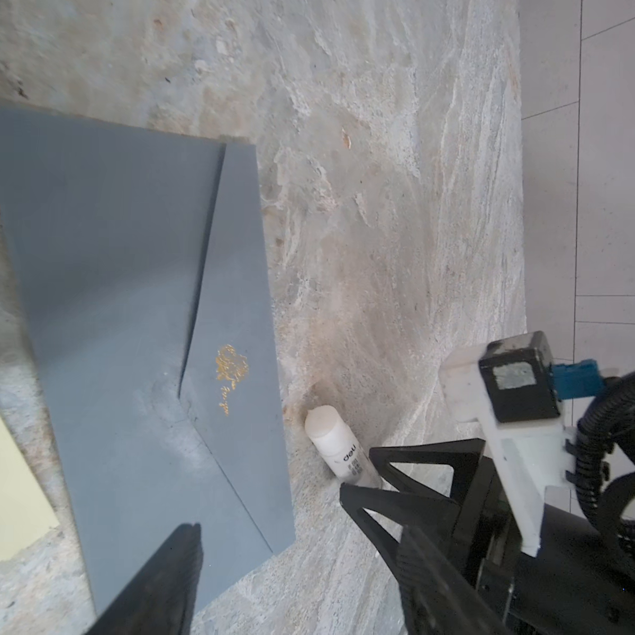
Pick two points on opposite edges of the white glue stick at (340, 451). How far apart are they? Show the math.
Real size: about 2.6 cm
Opposite edges: (325, 463), (358, 439)
Size in pixels = sqrt((358 - 325)^2 + (463 - 439)^2) = 41 px
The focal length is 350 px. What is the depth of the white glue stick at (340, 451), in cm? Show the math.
Distance = focal length * real size / size in pixels = 350 * 2.6 / 41 = 22.2 cm
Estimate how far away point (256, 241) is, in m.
0.19
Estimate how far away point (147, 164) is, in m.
0.15
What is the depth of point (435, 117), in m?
0.31
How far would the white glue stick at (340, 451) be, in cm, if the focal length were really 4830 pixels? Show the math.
Distance = focal length * real size / size in pixels = 4830 * 2.6 / 41 = 306.3 cm
